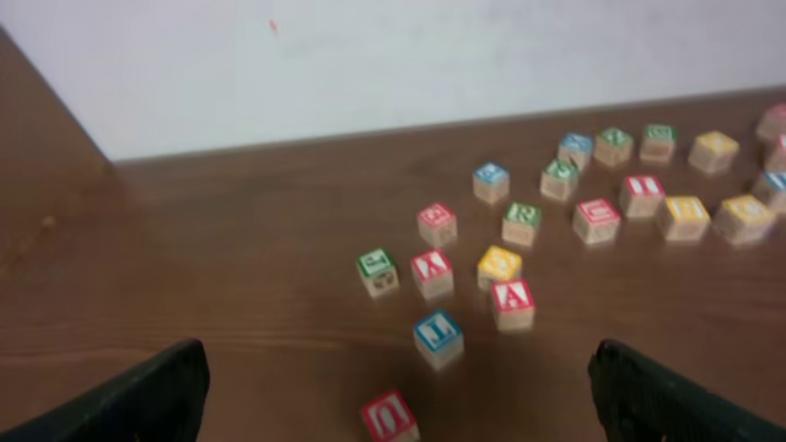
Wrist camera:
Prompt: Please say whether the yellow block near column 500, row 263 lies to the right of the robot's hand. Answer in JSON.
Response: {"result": true}

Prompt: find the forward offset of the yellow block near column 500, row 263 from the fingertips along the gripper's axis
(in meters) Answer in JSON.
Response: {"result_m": 0.234}

